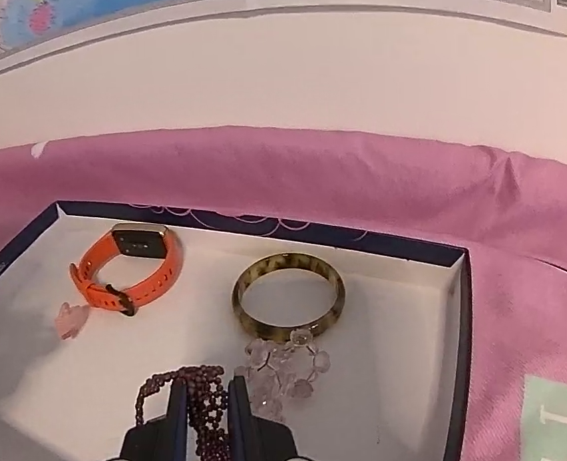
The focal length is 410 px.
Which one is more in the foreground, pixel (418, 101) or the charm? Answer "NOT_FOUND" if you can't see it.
the charm
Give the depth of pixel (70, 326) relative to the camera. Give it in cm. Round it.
22 centimeters
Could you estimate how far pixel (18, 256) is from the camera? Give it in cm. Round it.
26 centimeters
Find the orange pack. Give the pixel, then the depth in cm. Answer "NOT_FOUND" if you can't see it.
NOT_FOUND
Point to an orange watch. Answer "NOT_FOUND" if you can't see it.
(129, 268)
